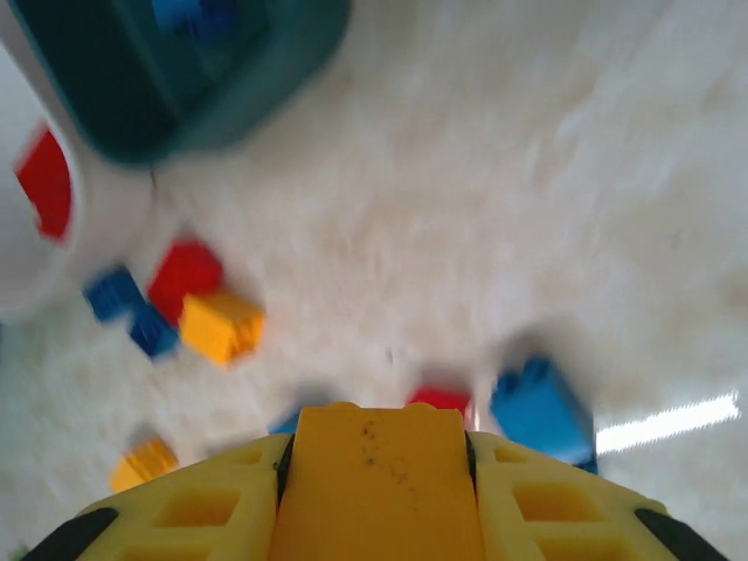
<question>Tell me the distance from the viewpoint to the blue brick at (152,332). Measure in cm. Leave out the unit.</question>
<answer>31.9</answer>
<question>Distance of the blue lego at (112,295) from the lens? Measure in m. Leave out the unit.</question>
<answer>0.334</answer>
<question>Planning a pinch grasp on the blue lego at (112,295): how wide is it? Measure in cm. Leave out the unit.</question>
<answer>3.6</answer>
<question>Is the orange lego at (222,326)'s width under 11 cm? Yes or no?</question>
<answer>Yes.</answer>
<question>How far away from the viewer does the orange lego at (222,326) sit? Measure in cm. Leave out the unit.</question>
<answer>27.6</answer>
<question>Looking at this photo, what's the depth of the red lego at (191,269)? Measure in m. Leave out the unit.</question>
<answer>0.292</answer>
